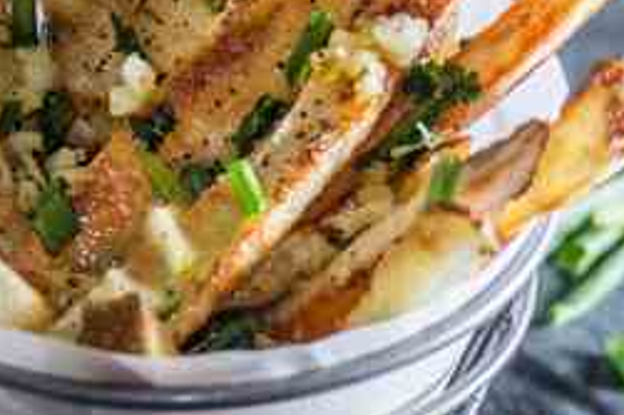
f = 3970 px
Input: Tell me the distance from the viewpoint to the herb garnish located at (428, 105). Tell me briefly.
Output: The herb garnish located at (428, 105) sits about 52.8cm away.
